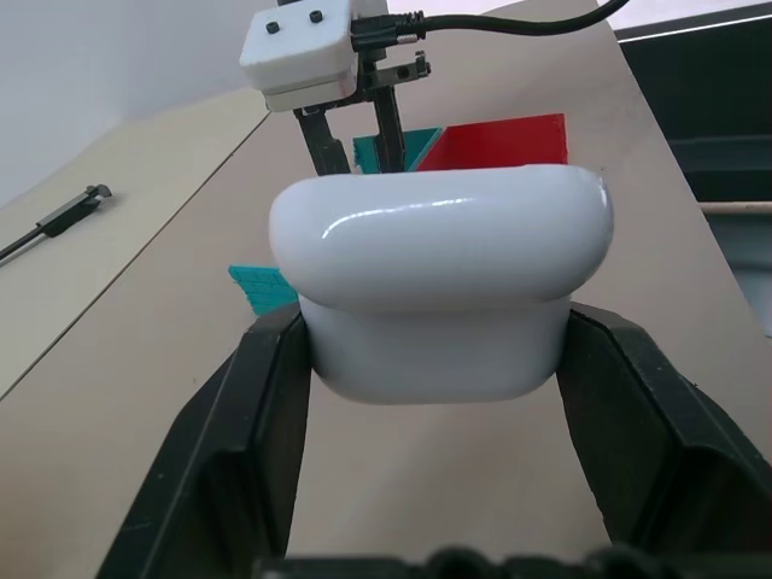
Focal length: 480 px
What's the minimum gripper opening that fits around the case at pixel (442,290)? I need it in mm. A rough figure will do. Answer: Looks like 44 millimeters.
If I'm looking through this camera, how far away is the case at pixel (442,290)? I need it in mm. A rough figure will do. Answer: Estimated at 70 millimeters.
